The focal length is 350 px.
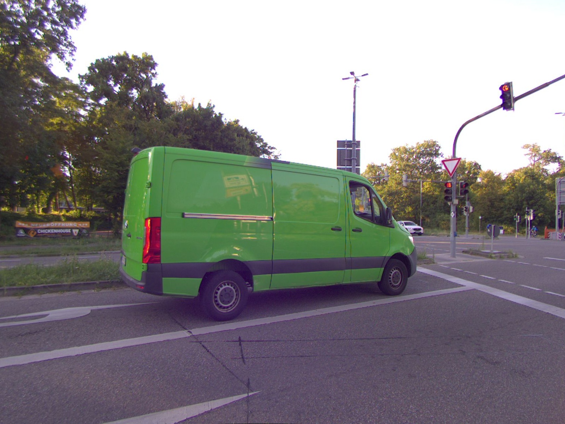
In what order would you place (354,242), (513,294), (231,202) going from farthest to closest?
(513,294)
(354,242)
(231,202)

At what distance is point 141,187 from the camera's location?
442 centimetres

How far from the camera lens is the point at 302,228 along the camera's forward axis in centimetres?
567

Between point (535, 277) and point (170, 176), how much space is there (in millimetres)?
9459

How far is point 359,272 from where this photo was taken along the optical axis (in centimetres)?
646

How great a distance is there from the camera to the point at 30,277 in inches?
245

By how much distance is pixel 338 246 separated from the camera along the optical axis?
6.11 m

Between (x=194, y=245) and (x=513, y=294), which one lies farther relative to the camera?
(x=513, y=294)

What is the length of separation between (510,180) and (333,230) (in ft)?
259

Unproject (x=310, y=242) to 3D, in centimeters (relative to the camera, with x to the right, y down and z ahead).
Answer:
(45, 48, 575)

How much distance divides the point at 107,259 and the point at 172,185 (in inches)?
185

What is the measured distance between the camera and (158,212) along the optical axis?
4389 millimetres

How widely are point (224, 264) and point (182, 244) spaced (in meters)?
0.84

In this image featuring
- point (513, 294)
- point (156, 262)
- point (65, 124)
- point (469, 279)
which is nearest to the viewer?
point (156, 262)

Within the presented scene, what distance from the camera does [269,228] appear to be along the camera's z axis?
5.35 meters

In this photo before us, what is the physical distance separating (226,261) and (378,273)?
10.3 ft

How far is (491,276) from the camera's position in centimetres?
934

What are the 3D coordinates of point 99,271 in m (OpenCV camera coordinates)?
(-3.80, 1.19, 6.98)

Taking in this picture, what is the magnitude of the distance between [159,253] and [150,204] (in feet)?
2.02

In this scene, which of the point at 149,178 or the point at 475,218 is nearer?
the point at 149,178

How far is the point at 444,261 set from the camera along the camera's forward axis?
1225 cm

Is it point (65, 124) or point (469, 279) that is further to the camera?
point (65, 124)

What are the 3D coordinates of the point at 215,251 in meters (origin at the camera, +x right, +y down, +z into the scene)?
(-0.93, 0.52, 4.77)
